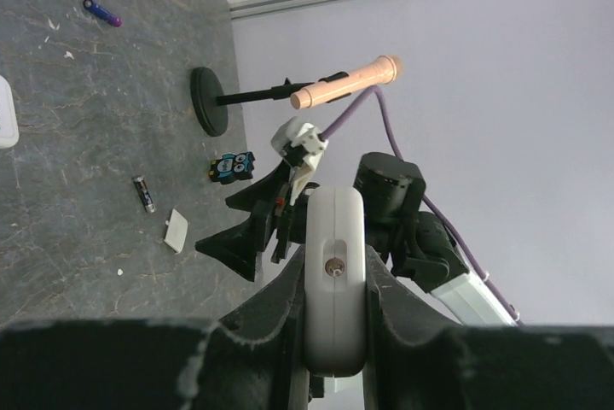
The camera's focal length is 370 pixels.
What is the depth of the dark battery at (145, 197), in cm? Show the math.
Real size ≈ 4.3 cm
Opposite edges: (137, 176), (151, 212)
Size in the image = √((151 − 137)² + (212 − 176)²) = 39 px
Depth = focal length × real size / size in the image = 370 × 4.3 / 39 = 40.8 cm
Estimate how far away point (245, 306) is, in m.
0.09
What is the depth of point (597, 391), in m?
0.03
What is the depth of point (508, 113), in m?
0.85
